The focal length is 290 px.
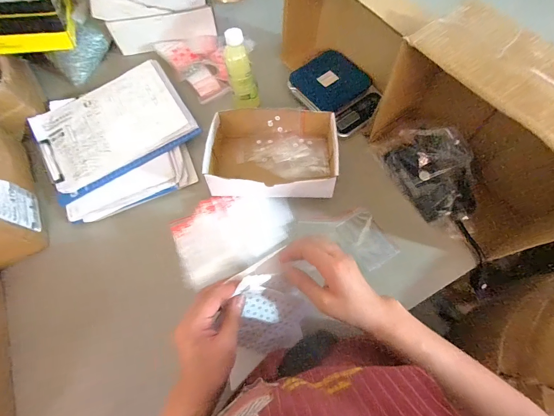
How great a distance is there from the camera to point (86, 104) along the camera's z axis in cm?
62.2

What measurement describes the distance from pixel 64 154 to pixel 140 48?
1.085ft

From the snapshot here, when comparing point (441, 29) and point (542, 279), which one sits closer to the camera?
point (441, 29)

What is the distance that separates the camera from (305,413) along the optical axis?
0.786ft

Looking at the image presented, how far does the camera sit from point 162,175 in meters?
0.573

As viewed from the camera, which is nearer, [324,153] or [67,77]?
[324,153]

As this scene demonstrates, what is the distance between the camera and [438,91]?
527 millimetres

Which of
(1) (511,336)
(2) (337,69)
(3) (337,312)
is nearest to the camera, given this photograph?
(3) (337,312)

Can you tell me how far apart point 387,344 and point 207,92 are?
611 millimetres

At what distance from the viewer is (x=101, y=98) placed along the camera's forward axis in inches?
24.45

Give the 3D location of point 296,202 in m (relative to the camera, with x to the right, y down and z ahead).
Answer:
(0.037, -0.011, 0.559)

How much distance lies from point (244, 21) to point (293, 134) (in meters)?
0.399

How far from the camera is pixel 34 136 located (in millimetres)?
596

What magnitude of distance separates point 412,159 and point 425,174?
0.036 meters

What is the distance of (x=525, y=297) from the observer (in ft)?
1.693

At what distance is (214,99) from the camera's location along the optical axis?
659mm

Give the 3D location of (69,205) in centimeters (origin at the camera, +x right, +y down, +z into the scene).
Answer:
(-39.4, -0.5, 54.3)

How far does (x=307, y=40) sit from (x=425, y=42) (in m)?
0.367

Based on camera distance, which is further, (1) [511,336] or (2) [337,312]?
(1) [511,336]

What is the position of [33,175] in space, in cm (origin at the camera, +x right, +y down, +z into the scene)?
(-49.4, -6.7, 57.9)

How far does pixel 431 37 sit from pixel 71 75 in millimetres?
762

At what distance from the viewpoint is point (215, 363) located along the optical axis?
327mm

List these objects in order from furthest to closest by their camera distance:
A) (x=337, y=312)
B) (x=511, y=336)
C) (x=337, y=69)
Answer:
(x=337, y=69) > (x=511, y=336) > (x=337, y=312)
